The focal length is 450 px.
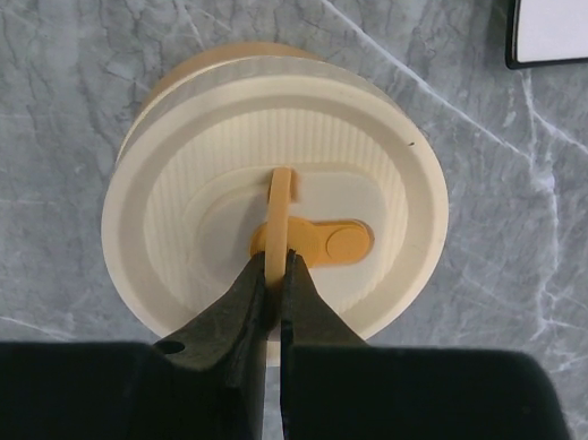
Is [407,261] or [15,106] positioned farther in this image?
[15,106]

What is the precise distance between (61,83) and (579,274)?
34.3 centimetres

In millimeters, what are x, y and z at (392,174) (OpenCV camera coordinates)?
(31, -14, 140)

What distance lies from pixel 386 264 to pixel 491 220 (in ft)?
0.47

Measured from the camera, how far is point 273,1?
18.1 cm

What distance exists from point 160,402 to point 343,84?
0.333 feet

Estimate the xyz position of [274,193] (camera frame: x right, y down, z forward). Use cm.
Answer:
(-0.6, -0.8, 13.3)

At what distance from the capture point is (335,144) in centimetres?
13.4

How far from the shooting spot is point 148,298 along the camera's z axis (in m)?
0.16

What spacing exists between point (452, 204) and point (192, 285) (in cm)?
16.6

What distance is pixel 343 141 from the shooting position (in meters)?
0.13

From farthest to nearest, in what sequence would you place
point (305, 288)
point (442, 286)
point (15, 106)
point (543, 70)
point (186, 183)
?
point (442, 286) → point (543, 70) → point (15, 106) → point (186, 183) → point (305, 288)

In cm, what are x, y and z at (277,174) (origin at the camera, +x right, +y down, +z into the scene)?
(-0.5, -1.4, 13.5)

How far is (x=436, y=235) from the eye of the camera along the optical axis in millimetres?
150

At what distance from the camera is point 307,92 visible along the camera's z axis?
122mm

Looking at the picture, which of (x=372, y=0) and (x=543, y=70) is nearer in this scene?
(x=372, y=0)

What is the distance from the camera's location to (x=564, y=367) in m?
0.38

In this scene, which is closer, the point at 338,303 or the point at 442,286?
the point at 338,303

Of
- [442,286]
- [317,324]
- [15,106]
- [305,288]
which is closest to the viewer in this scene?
[317,324]

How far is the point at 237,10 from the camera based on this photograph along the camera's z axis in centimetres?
18.0

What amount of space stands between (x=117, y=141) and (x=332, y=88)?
121 millimetres

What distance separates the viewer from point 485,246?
0.28 m

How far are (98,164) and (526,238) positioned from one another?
0.26 meters
